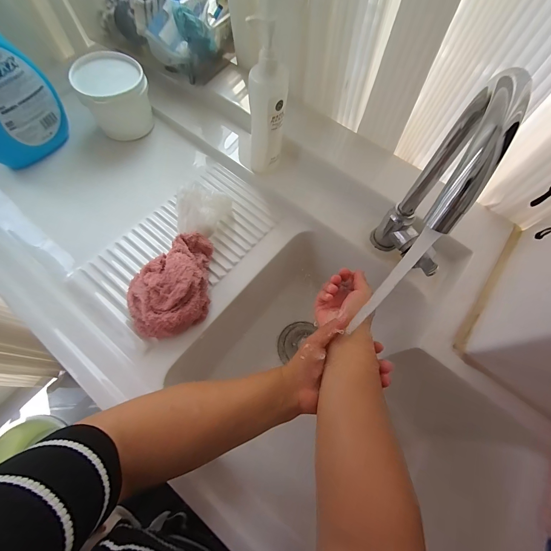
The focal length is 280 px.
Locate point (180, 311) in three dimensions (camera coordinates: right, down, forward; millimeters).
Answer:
(-131, 50, 389)

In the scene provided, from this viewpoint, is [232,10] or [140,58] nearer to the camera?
[232,10]

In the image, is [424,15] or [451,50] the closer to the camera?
[424,15]

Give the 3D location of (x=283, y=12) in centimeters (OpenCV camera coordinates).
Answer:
(1.3, -42.7, 45.8)

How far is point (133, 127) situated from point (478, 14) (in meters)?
0.584

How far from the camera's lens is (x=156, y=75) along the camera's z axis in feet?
2.048

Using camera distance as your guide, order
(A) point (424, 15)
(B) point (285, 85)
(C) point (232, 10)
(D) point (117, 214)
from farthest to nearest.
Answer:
(D) point (117, 214) → (C) point (232, 10) → (B) point (285, 85) → (A) point (424, 15)

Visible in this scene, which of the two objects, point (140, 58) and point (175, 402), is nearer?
point (175, 402)

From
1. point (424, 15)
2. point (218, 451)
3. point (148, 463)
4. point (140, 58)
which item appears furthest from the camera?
point (140, 58)

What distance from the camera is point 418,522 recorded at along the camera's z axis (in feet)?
0.782

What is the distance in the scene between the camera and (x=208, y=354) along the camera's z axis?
0.531 m

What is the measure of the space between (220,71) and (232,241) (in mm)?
380

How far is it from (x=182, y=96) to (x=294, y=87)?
27.8cm

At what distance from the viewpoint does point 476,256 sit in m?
0.441

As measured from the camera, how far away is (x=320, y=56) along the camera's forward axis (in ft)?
1.550

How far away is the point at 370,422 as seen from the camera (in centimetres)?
28.3

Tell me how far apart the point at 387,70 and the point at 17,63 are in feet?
1.843

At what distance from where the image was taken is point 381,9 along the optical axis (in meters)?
0.375

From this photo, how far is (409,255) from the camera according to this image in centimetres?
24.2

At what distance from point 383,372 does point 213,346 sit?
0.321 metres

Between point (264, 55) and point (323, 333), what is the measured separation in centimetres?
37.1

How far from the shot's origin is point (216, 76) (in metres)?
0.583

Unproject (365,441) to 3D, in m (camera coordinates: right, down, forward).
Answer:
(0.087, 0.160, 0.272)
